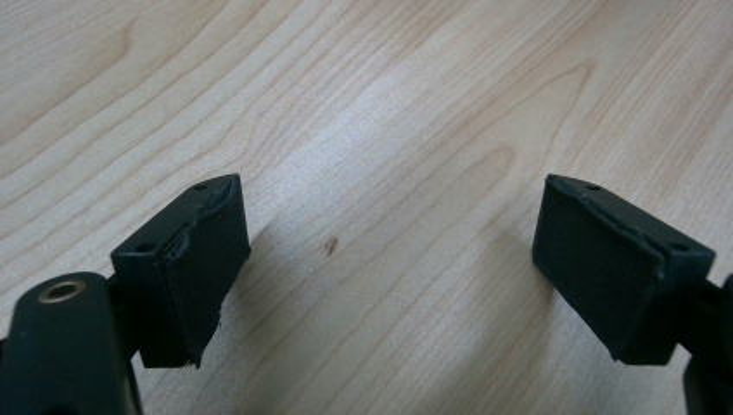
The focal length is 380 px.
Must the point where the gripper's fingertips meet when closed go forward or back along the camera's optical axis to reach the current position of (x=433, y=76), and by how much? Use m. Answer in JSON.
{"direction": "forward", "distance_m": 0.020}

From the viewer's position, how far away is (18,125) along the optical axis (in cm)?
11.7

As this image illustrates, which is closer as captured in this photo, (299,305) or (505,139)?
(299,305)

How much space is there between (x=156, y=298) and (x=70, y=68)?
11.1 centimetres

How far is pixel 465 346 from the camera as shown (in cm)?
9.2

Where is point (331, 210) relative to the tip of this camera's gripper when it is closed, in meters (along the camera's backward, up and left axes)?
(0.001, -0.005, 0.015)

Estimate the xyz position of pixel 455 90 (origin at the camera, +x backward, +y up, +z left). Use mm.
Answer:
(-125, 39, -30)

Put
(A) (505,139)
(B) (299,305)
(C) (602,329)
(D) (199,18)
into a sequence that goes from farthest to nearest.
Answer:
(D) (199,18) → (A) (505,139) → (B) (299,305) → (C) (602,329)

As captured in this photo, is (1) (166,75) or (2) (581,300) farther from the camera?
(1) (166,75)

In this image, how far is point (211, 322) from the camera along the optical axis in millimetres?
76

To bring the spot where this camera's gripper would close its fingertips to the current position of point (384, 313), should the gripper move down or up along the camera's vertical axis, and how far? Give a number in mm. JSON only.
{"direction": "down", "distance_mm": 32}

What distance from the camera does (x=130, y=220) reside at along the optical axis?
4.13 inches

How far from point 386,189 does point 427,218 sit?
1.5 cm

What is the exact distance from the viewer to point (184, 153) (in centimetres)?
11.4

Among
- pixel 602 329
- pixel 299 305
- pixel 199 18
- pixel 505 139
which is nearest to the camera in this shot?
pixel 602 329

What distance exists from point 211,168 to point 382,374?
0.07 m

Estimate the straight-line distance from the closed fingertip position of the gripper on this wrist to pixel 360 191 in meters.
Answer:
0.007

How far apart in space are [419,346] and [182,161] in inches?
3.40

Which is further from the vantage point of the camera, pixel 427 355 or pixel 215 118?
pixel 215 118

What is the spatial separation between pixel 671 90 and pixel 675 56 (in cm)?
1.7

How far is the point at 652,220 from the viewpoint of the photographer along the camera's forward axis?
0.223ft

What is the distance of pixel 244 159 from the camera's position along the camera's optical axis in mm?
113

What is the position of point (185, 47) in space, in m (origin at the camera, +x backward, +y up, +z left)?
(-0.132, 0.057, 0.064)

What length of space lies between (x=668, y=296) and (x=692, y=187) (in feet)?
0.24

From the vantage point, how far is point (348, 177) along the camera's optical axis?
0.11m

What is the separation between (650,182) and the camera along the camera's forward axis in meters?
0.11

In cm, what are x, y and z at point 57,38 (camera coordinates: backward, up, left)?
(-13.2, 6.0, 11.0)
